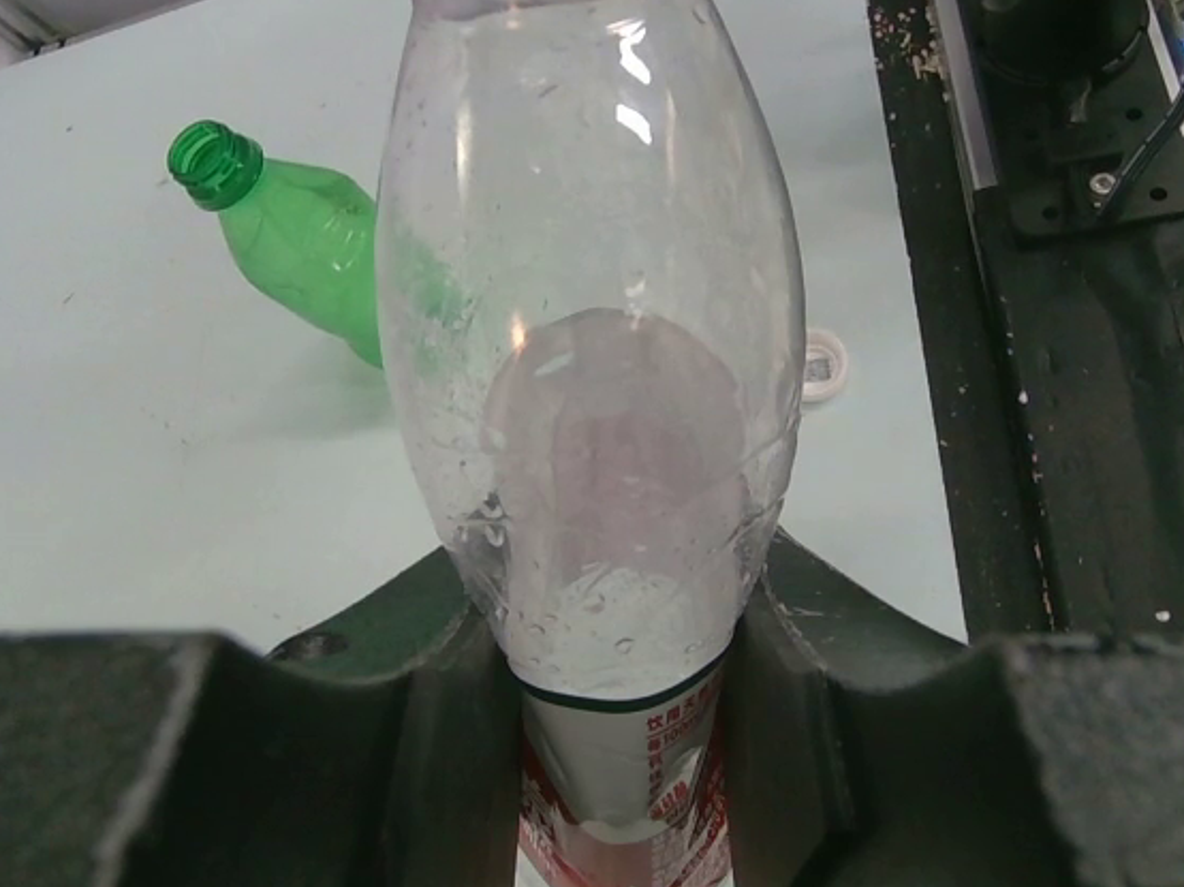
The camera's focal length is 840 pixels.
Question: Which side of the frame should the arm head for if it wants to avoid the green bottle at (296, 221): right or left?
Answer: right

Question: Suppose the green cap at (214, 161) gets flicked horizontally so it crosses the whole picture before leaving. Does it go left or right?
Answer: right

